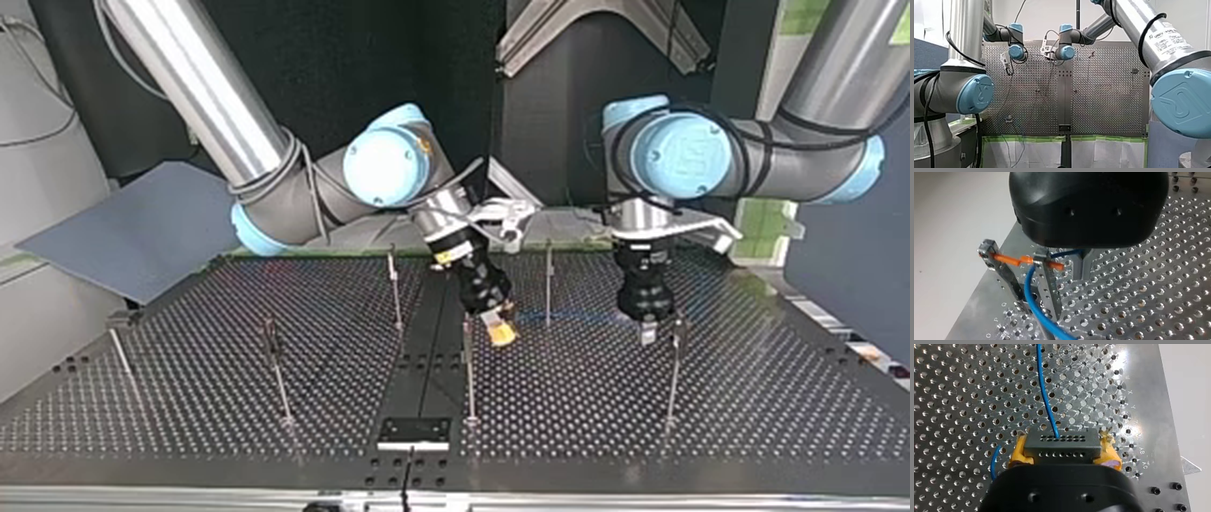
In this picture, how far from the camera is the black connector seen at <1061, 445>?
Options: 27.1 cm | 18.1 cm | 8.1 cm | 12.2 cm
12.2 cm
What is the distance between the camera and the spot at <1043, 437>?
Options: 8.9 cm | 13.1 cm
13.1 cm
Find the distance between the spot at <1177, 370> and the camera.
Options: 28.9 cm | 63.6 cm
28.9 cm
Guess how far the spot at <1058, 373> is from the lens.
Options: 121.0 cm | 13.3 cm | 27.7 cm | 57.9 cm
27.7 cm
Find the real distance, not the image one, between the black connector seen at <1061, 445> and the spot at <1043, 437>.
1.5 cm
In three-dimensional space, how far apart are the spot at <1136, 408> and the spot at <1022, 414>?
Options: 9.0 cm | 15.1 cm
15.1 cm
